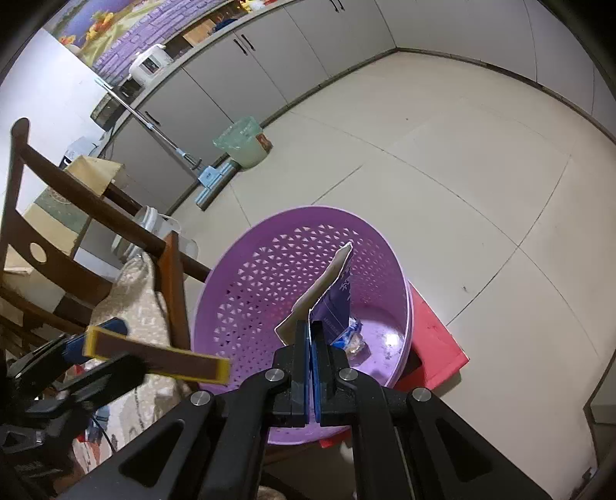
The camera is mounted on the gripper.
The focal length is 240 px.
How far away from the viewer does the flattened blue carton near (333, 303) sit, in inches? 4.7 in
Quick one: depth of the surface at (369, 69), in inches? 48.3 in
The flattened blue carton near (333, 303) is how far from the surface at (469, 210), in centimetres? 65.9 cm
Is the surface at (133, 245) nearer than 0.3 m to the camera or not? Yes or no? no
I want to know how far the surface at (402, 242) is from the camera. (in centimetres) 61.8 cm
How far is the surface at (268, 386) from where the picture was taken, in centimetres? 7.2 cm
